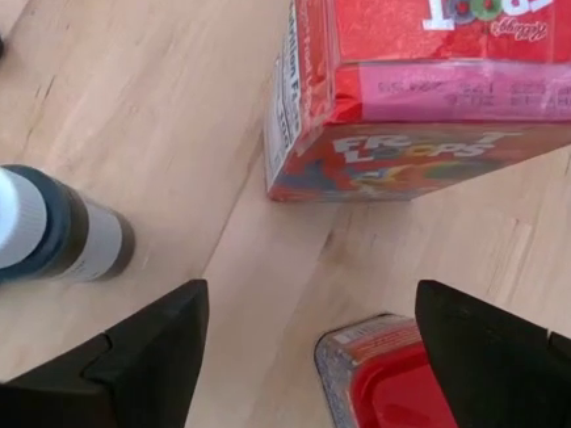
[request] How far are the pincers' tips from the red-lidded jar at column 397, row 390 (inches)?
[reply] That's about 1.5 in.
[request] Is the red cereal packet at column 444, row 85 rightward of where the gripper currently is? Answer yes or no.
[reply] Yes.
[request] I'm aiming for the white collar at column 11, row 231: left or right from here?
[reply] For the white collar at column 11, row 231, it's left.
[request] What is the up/down distance the TCP must travel in the tool frame to align with the white collar at column 11, row 231 (inches)?
[reply] Roughly 0.7 in up.
[request] up or down in the picture so the gripper points at the red cereal packet at column 444, row 85
[reply] That's a move up.
